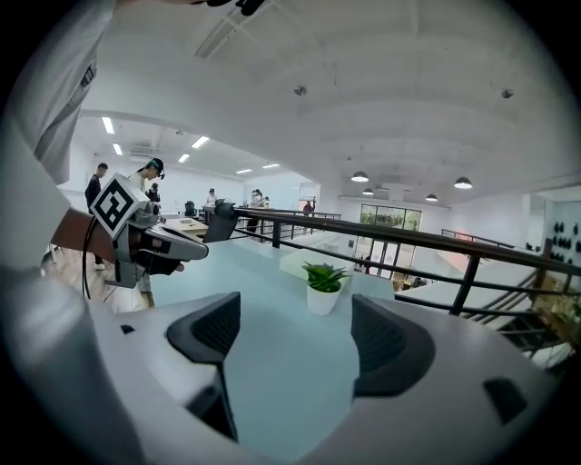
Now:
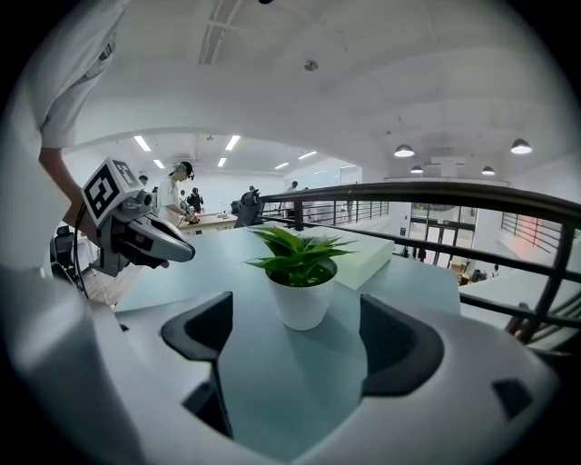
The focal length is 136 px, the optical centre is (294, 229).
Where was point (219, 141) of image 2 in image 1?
[187, 137]
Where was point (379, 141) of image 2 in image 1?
[339, 164]
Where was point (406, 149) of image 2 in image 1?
[362, 176]
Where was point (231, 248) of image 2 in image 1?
[232, 265]
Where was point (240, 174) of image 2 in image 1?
[200, 174]
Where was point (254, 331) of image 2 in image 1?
[301, 320]
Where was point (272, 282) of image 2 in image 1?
[317, 292]
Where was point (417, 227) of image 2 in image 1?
[363, 240]
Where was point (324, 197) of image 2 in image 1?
[303, 224]
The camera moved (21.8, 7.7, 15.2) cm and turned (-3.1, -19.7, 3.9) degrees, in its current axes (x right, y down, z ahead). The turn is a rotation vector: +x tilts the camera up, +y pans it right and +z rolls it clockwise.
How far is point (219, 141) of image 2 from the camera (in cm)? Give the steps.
Match in image 1: (187, 137)
Lens distortion: too large to triangulate
Estimated depth: about 430.8 cm
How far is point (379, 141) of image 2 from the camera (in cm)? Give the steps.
Match in image 1: (339, 164)
Lens distortion: too large to triangulate
Estimated depth: about 417.8 cm
